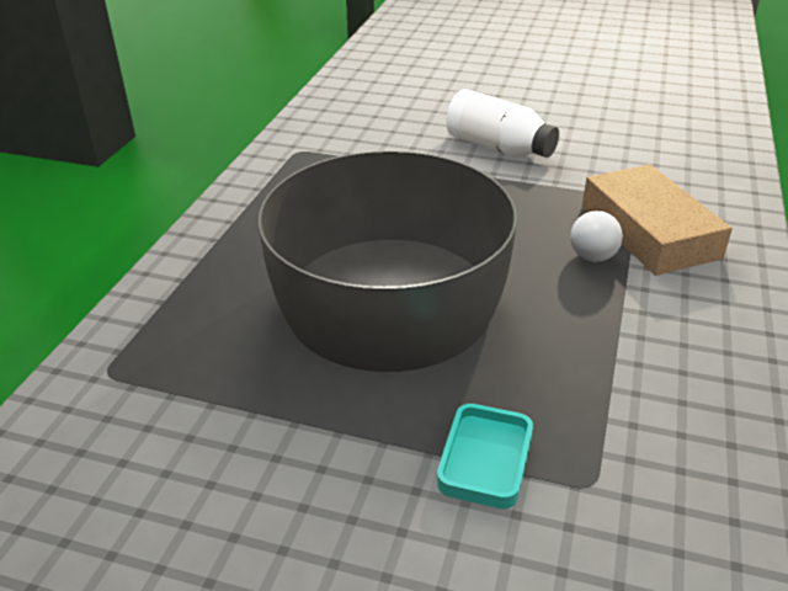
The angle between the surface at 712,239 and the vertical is 1°.
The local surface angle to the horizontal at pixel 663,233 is 1°.
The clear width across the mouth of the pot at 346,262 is 17 cm.
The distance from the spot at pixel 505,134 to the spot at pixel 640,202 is 16 cm.
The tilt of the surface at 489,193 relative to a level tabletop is 89°.
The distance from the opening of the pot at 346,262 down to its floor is 8 cm.
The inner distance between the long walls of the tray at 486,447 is 4 cm.
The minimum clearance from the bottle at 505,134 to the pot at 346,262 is 16 cm.
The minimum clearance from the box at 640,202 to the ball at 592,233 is 1 cm.
